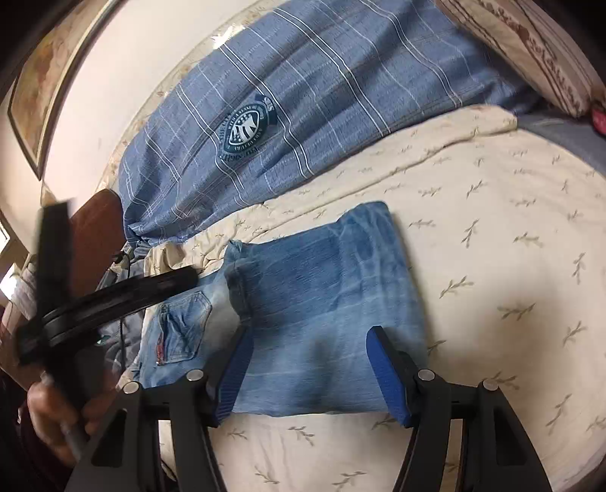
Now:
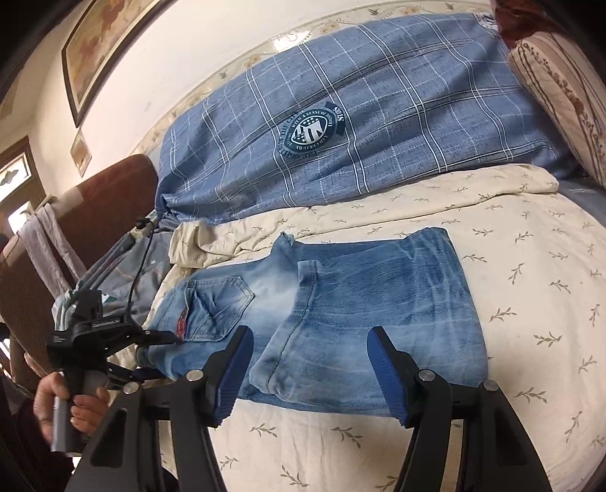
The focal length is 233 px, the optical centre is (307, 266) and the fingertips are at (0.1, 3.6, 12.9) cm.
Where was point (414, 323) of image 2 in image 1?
[342, 306]
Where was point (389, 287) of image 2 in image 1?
[318, 271]
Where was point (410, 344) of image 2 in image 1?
[339, 331]
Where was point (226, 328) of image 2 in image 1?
[195, 345]
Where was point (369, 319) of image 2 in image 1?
[301, 311]
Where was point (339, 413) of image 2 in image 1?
[291, 413]
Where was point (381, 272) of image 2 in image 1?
[309, 256]
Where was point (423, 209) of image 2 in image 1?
[367, 180]
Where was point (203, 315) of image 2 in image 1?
[175, 336]
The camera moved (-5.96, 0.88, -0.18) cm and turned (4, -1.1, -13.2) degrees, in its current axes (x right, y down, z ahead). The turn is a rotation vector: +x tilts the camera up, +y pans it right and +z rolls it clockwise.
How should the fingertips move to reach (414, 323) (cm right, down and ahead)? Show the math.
Same point in image 1: (342, 306)
Lens distortion: too large to triangulate
Estimated depth ≈ 16.8 cm
Right of the camera ≈ 8.5 cm
Down from the camera ≈ 4.5 cm
From the fingertips = (right, down, depth) - fingertips = (8.5, 4.5, 16.8) - (0.1, 3.6, 12.9) = (8.4, 0.9, 3.9) cm
Would the fingertips close on that exact spot? no
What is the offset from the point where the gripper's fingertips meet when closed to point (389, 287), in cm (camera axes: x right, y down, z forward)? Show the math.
Same point in image 1: (318, 271)
Lens distortion: small
Without the rotation = (318, 271) rotated by (-4, 1.1, 13.2) degrees = (319, 290)
Shift in x = 319 - 389 = -70 px
Pixels from centre = 319 - 307 = 12 px
Depth = (focal length × move right - pixels from centre × move ahead) / shift = (233 × (-5.96) - 12 × (-0.18)) / (-70) = (-1388.68 - (-2.16)) / (-70) = -1386.52 / (-70) = 19.8 cm
Right of the camera ≈ 7.3 cm
Down from the camera ≈ 1.9 cm
From the fingertips = (right, down, depth) - fingertips = (7.3, 1.9, 19.8) - (0.1, 3.6, 12.9) = (7.2, -1.7, 6.9) cm
Would the fingertips close on that exact spot? no
